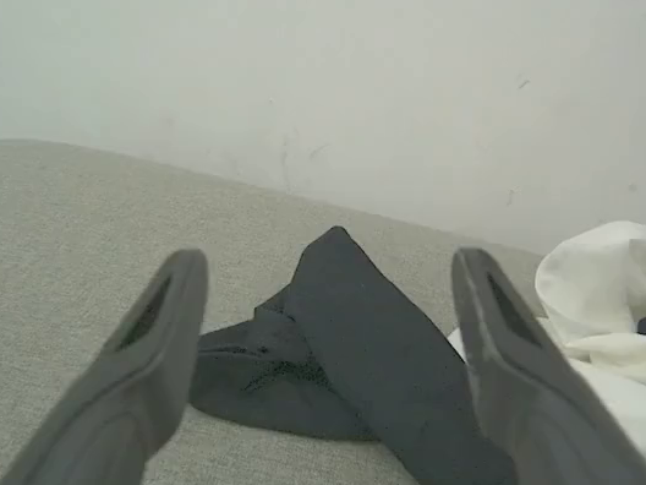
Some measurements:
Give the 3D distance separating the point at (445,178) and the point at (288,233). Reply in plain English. approx 0.281m
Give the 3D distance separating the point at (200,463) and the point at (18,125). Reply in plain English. approx 0.613m
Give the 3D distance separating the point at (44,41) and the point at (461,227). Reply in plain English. approx 0.526m
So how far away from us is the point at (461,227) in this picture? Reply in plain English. I'd estimate 0.707m.
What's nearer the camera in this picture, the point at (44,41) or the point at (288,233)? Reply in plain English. The point at (288,233), by the look of it.
